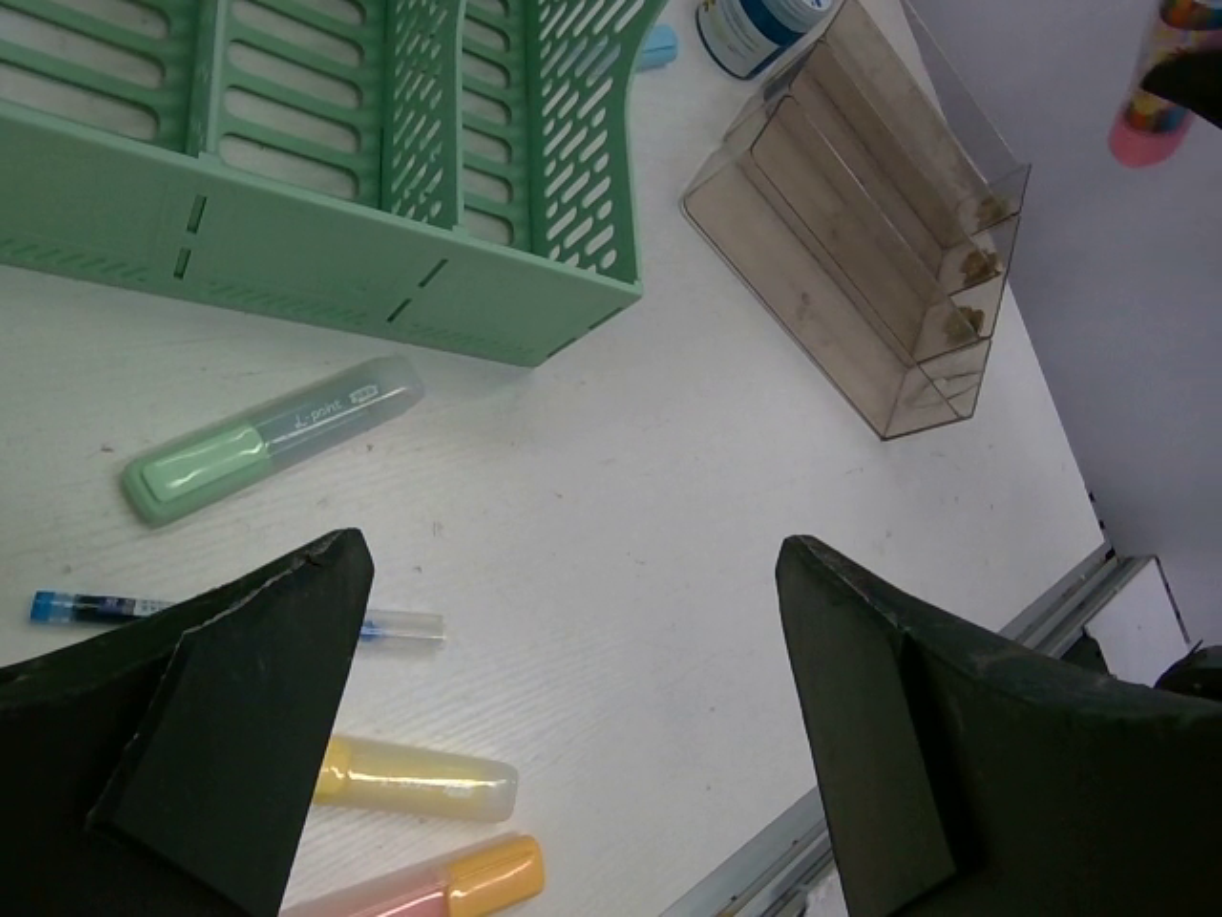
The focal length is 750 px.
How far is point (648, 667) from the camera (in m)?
0.374
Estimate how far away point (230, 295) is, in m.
0.287
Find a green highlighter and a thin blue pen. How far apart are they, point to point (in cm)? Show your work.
Green highlighter: pixel (268, 442), depth ≈ 28.0 cm
Thin blue pen: pixel (96, 608), depth ≈ 24.4 cm
Gap across the image ≈ 6.9 cm
Depth gap = 28.0 - 24.4 = 3.6 cm
Distance = √(gap across the image² + depth gap²) = √(6.9² + 3.6²) = 7.8 cm
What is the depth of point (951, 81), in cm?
70.4
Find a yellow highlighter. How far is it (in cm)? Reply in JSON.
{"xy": [411, 780], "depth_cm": 28.4}
